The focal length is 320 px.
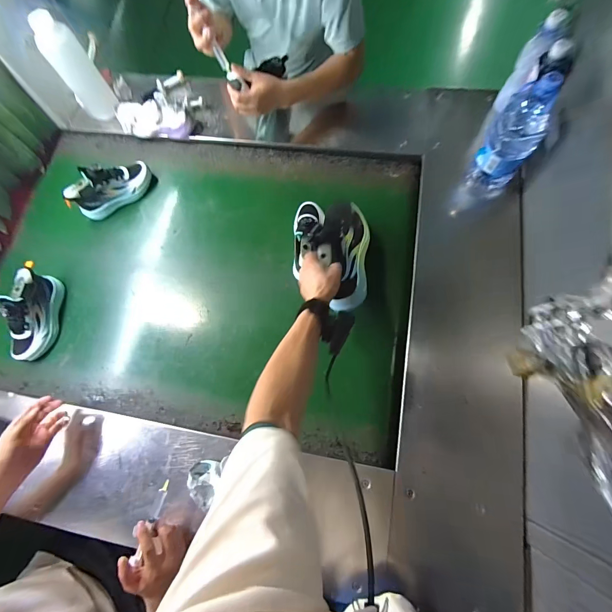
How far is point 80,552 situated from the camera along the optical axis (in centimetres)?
82.3

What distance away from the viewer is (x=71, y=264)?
0.869 m

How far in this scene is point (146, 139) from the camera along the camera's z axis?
965 mm

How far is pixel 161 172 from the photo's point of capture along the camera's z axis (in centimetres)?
93.0

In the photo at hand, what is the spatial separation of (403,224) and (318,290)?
414 mm

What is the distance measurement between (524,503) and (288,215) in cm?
81.8

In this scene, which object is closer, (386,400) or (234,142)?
(386,400)

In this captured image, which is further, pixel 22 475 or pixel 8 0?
pixel 8 0

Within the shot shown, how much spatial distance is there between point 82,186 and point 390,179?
0.813 meters

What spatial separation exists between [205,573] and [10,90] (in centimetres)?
118.9

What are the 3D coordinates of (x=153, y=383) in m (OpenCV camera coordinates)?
(-0.359, 0.183, 0.746)

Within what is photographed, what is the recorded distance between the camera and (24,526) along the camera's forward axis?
697 millimetres

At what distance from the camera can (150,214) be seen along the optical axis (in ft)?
3.013

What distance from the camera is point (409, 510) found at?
0.623 meters

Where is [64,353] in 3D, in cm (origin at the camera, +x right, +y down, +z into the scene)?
(-61.2, 12.3, 79.9)

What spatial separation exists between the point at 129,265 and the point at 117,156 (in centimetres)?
32.5

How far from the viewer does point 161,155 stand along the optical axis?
3.084 ft

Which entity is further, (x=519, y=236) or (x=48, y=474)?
(x=519, y=236)

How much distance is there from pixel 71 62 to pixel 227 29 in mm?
450

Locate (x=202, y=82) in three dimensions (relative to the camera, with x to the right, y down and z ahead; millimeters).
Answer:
(-333, -717, 1038)

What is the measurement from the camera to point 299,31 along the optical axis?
860 millimetres
